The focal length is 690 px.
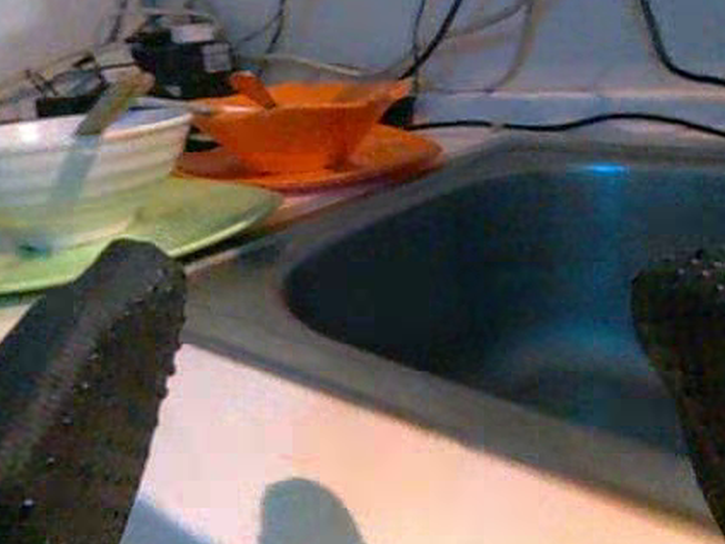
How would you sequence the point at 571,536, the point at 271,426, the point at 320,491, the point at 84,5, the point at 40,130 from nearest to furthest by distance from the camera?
the point at 571,536 → the point at 320,491 → the point at 271,426 → the point at 40,130 → the point at 84,5

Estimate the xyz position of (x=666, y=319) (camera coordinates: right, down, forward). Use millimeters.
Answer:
(41, 6, 93)

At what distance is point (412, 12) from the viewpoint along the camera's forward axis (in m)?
0.668

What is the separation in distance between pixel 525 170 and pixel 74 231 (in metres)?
0.322

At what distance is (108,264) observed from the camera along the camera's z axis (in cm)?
8.9

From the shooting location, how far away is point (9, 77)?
863mm

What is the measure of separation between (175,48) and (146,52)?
0.124ft

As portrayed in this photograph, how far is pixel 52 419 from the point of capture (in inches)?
2.56

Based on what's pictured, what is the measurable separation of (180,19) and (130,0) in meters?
0.117

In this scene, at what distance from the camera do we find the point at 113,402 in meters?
0.076

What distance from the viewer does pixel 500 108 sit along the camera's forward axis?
64.9cm

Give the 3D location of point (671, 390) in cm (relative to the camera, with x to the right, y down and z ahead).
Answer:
(4.3, 1.6, 9.6)

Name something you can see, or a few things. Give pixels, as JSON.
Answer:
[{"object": "sink", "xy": [561, 284]}, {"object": "orange bowl", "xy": [298, 117]}]

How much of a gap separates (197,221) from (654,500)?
0.303 m

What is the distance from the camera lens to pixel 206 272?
34.9cm

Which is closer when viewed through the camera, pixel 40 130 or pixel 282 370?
pixel 282 370

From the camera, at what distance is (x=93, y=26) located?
92.8cm

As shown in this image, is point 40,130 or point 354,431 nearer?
point 354,431
